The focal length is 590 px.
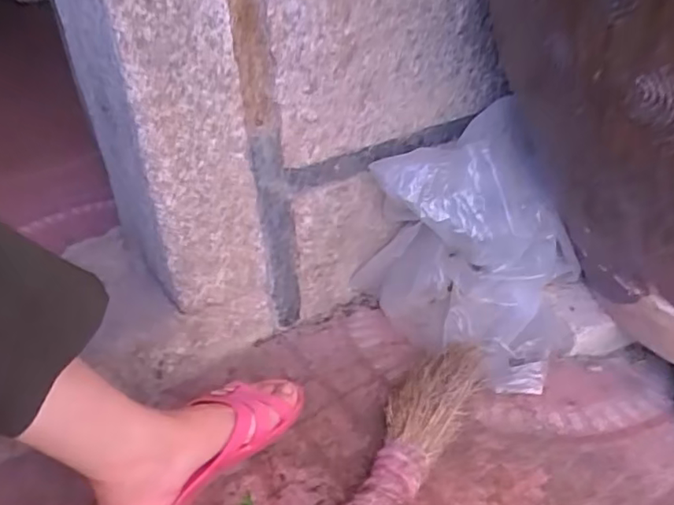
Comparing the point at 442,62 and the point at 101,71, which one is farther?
the point at 442,62

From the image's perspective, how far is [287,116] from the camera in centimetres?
60.3

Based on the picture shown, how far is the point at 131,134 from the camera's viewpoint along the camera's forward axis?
0.54m

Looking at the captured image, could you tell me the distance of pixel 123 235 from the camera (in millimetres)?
777

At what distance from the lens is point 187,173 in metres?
0.56

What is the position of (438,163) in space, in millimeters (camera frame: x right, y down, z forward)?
(113, -99, 656)

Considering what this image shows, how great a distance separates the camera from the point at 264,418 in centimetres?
57.2

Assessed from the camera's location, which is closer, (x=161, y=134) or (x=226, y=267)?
(x=161, y=134)

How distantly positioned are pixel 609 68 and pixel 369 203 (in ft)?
1.18

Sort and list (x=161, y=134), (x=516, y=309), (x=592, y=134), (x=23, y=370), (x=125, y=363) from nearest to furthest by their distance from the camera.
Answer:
(x=23, y=370), (x=592, y=134), (x=161, y=134), (x=125, y=363), (x=516, y=309)

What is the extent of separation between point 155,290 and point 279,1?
13.85 inches

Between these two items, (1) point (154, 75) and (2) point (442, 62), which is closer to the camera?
(1) point (154, 75)

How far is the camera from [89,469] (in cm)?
45.2

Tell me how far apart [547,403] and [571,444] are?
5.2 cm

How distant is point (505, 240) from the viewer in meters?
0.66

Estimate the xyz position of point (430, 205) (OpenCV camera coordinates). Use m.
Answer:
(0.103, -0.052, 0.654)

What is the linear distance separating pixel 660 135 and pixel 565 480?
1.043ft

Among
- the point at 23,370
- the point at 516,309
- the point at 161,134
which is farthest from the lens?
the point at 516,309

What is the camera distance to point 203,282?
0.63 meters

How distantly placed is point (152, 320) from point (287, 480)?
0.23m

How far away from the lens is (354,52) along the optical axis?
2.018ft

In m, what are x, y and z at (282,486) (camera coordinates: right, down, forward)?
(-0.050, 0.215, 0.545)

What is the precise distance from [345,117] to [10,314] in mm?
409
